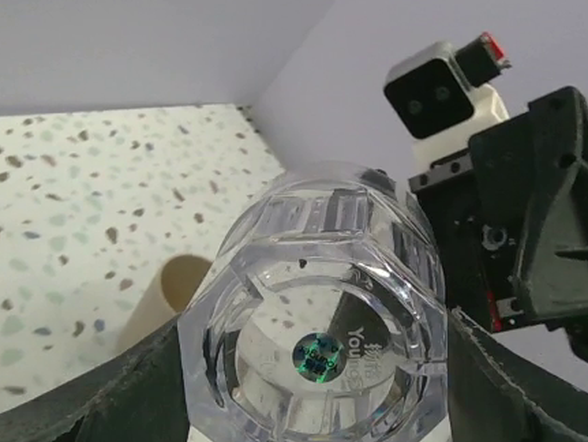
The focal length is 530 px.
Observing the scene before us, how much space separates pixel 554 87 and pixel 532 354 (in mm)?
436

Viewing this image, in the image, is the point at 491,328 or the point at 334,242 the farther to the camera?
the point at 491,328

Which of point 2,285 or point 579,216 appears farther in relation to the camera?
point 2,285

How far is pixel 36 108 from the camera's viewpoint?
73.3 centimetres

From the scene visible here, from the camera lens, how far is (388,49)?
35.58 inches

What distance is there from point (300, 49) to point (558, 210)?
870 mm

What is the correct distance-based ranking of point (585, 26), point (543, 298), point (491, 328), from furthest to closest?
point (585, 26)
point (491, 328)
point (543, 298)

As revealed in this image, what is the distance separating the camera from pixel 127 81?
802mm

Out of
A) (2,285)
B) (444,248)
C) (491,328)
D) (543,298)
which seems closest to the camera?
(543,298)

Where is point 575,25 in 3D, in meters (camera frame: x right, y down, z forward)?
(0.402, -0.281, 0.720)

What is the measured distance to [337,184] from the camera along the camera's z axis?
0.547 feet

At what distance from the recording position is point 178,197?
795mm

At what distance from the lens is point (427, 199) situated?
0.289 m

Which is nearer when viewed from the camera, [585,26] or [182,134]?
[585,26]

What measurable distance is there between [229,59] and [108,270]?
434mm

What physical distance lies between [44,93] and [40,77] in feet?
0.111

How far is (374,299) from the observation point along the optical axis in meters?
0.129

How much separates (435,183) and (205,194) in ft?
1.943

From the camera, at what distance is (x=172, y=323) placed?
0.134m

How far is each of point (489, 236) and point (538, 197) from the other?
2.17 inches

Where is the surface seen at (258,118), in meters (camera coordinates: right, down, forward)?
(-0.069, -0.209, 1.097)

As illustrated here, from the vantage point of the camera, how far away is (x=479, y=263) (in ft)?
0.844

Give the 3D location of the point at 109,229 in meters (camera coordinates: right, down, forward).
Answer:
(-0.227, 0.011, 0.688)
